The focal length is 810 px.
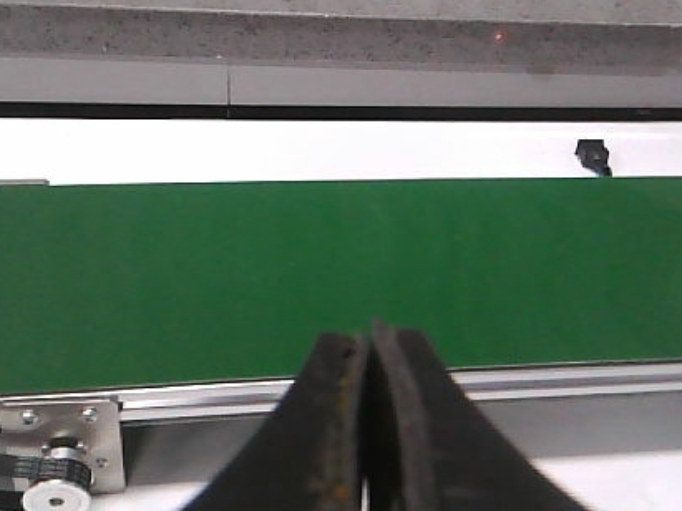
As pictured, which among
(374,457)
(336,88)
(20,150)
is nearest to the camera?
(374,457)

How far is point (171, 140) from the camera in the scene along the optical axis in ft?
2.070

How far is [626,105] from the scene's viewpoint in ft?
2.267

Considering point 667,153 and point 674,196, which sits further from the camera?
point 667,153

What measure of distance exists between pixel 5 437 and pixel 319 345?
0.968 ft

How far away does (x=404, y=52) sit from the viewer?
2.065 feet

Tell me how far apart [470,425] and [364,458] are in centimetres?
2.3

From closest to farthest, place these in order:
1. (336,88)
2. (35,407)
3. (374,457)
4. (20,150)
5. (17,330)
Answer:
(374,457) → (35,407) → (17,330) → (20,150) → (336,88)

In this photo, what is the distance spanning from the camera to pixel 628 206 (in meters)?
0.487

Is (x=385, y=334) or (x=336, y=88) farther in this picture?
(x=336, y=88)

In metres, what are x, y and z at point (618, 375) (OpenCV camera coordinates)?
(0.134, 0.058, 0.396)

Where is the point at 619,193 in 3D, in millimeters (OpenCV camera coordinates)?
(172, -38, 497)

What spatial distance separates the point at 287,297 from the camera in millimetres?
412

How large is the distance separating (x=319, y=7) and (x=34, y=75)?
0.733 ft

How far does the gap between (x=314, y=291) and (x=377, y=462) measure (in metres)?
0.306

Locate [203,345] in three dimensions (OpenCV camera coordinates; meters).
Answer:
(-0.064, 0.042, 0.386)

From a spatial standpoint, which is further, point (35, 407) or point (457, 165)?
point (457, 165)

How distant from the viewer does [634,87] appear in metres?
0.677

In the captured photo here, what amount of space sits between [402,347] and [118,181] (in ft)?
1.662

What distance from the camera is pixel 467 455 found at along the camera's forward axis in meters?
0.084

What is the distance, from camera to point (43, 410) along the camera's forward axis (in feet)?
1.186

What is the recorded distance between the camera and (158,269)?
1.385 ft

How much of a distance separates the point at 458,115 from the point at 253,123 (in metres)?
0.174
